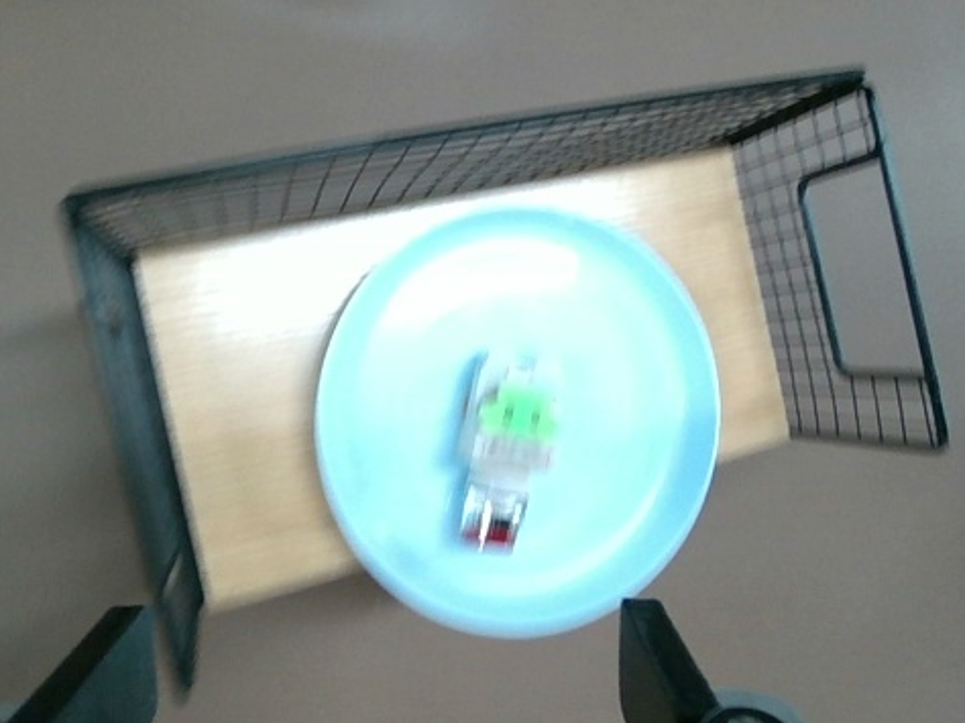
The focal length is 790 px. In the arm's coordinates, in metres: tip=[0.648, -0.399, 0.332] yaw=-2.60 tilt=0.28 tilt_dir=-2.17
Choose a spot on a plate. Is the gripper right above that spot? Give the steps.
Plate: pixel (514, 280)
Where the gripper would land: (311, 476)
Gap right in the picture ≈ 0.093 m
Gap up in the picture ≈ 0.084 m
Picture right, in the arm's axes = (cos(yaw), sin(yaw)) = (cos(-2.60), sin(-2.60)) = (-0.857, -0.516)
Picture up, in the arm's axes = (-sin(yaw), cos(yaw)) = (0.516, -0.857)
Move = gap right × picture right + gap up × picture up = 0.093 × (-0.857, -0.516) + 0.084 × (0.516, -0.857) = (-0.036, -0.120) m
Target = tip + move = (0.648, -0.399) + (-0.036, -0.120) = (0.612, -0.519) m
Distance to move = √((-0.036)² + (-0.120)²) = 0.125 m
Lined up (within 0.02 m)? 0.125 ≥ 0.02, so no
